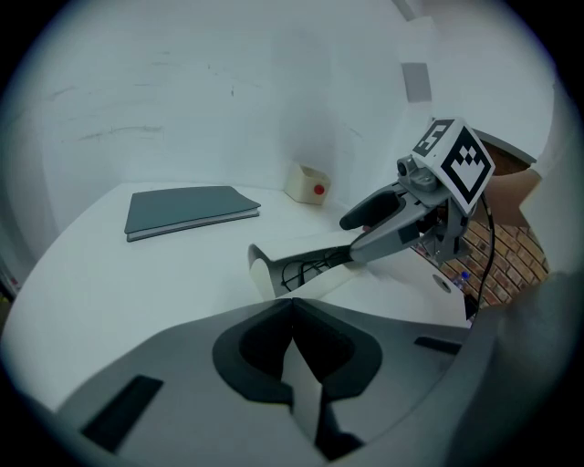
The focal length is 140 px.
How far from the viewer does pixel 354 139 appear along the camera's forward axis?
1.613ft

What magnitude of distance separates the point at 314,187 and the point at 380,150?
53.7 cm

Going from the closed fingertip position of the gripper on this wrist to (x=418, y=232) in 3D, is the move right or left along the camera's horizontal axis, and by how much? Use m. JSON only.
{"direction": "right", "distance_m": 0.108}

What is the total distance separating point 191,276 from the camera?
4.75 inches

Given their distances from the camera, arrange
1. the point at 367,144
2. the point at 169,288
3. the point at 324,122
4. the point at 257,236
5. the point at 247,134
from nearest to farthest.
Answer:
the point at 169,288, the point at 257,236, the point at 247,134, the point at 324,122, the point at 367,144

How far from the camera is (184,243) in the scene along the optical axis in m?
0.152

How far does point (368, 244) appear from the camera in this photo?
0.408 feet

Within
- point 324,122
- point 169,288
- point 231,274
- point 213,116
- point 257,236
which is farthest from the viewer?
point 324,122

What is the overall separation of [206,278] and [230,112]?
1.323 ft

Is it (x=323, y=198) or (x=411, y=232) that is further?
(x=323, y=198)

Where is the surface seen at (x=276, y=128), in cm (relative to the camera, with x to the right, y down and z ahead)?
(-4.7, -31.6, 35.4)

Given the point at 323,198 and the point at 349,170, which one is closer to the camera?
the point at 323,198

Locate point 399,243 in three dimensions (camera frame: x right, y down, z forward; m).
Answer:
(0.098, 0.010, 0.108)

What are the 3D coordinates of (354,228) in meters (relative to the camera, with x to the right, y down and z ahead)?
(0.100, -0.007, 0.210)

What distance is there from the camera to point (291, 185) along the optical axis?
17.00 inches

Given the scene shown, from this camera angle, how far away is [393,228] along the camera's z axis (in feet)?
0.350

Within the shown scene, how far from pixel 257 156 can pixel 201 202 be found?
24.5 cm

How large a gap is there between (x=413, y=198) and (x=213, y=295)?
0.226 m

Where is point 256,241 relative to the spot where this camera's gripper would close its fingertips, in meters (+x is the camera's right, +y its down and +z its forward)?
(-0.062, -0.041, 0.094)

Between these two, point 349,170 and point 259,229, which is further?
point 349,170

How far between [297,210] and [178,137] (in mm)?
373

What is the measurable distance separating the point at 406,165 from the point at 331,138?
42.5 centimetres

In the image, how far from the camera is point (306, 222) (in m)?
0.312

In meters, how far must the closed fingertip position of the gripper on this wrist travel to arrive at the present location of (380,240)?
0.087

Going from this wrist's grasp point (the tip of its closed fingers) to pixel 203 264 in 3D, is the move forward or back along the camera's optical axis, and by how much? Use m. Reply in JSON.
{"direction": "forward", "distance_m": 0.029}

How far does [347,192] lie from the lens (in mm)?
642

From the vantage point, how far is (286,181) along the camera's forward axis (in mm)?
462
